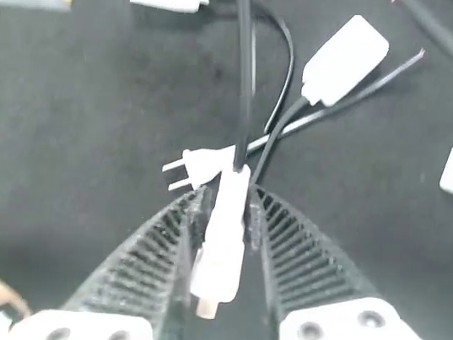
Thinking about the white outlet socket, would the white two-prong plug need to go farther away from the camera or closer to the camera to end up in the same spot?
farther

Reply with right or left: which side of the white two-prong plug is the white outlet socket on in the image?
right

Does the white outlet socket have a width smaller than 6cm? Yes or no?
Yes.

